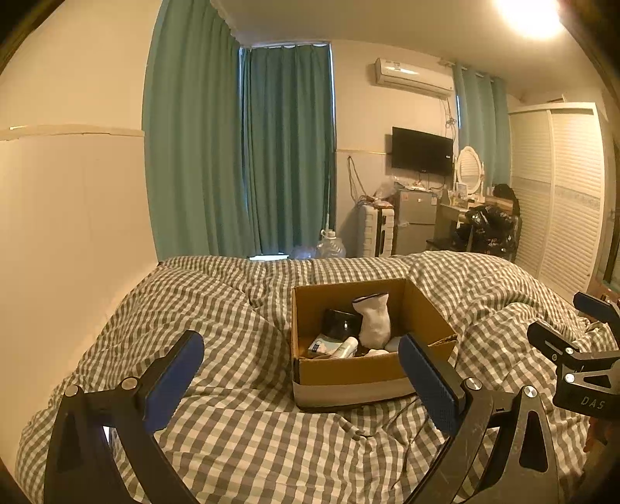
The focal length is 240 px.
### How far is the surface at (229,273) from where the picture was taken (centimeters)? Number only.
67.5

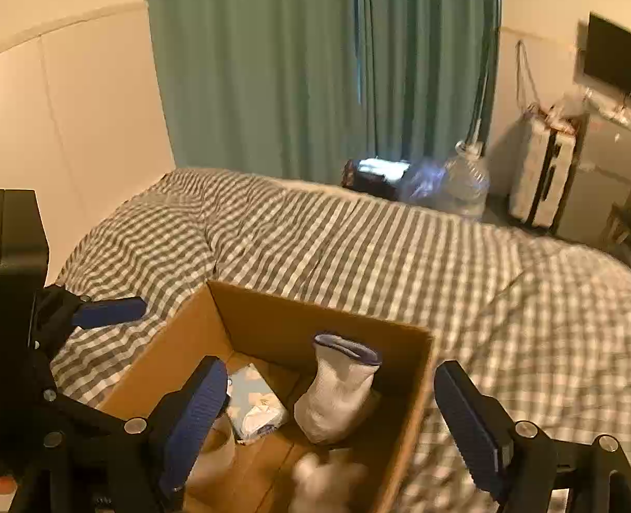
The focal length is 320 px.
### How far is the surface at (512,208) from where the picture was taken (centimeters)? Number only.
162.9

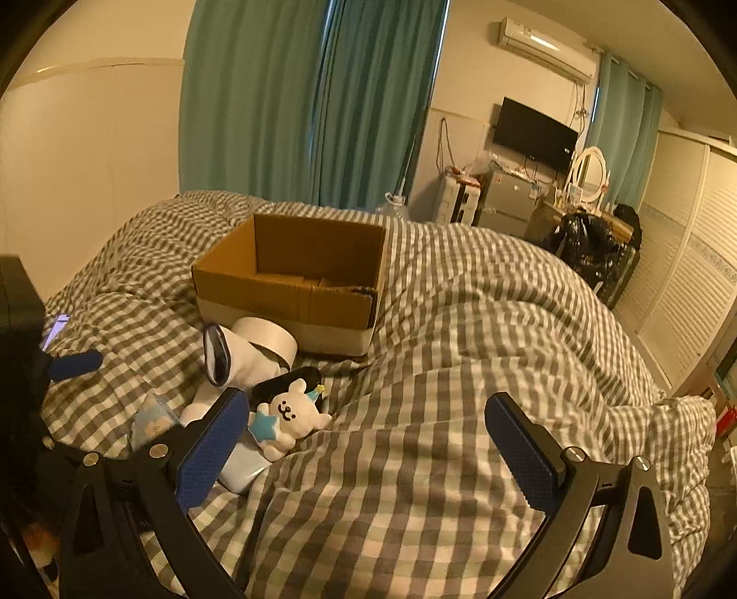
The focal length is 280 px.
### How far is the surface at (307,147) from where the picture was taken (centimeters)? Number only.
211.1

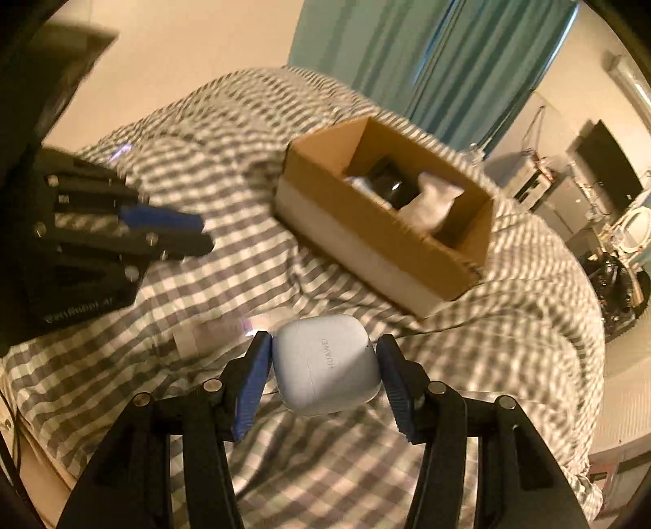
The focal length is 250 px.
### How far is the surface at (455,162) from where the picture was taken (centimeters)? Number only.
47.0

